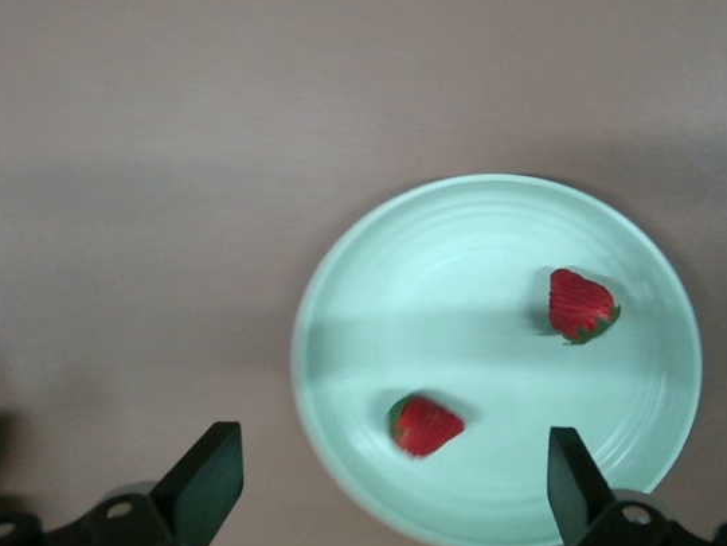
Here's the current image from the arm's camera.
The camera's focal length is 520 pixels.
Query: Would the strawberry seen at column 583, row 309 have to shift to the right or to the left to be centred horizontally in the shot?
A. left
B. right
Result: A.
Query: Which way across the photo must the pale mint-green plate seen at column 426, row 300 be dragged so that it reaches the strawberry seen at column 583, row 309? Select right or left.
A. left
B. right
Result: B.
Query: With a forward move of 20 cm, do the fingertips end up beyond where they'd be level with the strawberry seen at column 583, row 309?
A. No
B. Yes
Result: B.
Query: Based on this camera view, which vertical direction (down or up) increases the gripper's clearance from the pale mint-green plate seen at column 426, row 300?
A. down
B. up
Result: A.
